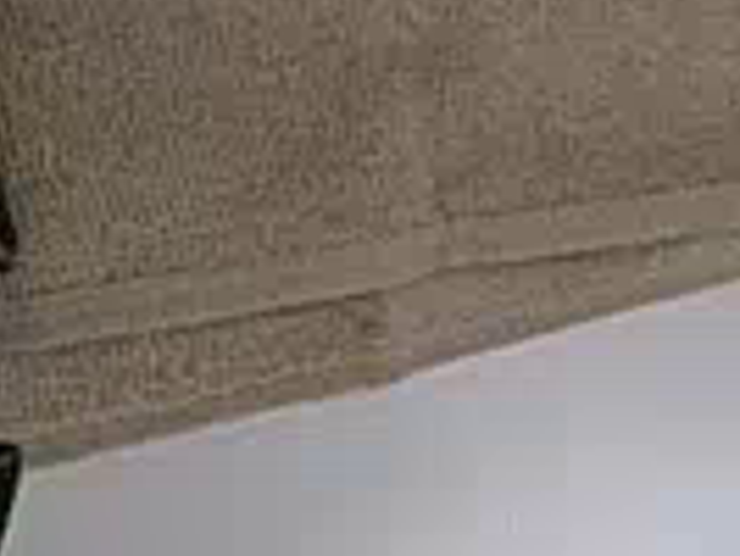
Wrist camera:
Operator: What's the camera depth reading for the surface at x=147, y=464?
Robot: 24.5 centimetres
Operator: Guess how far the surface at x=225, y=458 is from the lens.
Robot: 25.2 centimetres
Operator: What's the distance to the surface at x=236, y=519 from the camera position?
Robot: 25.6 centimetres
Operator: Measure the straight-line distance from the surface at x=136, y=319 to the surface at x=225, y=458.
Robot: 4.4 centimetres
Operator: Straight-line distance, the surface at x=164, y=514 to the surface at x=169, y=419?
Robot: 2.8 centimetres
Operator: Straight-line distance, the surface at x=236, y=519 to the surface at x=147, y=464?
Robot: 2.4 centimetres
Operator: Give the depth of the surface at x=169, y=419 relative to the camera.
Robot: 23.2 centimetres
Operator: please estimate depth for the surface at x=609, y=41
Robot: 24.9 centimetres
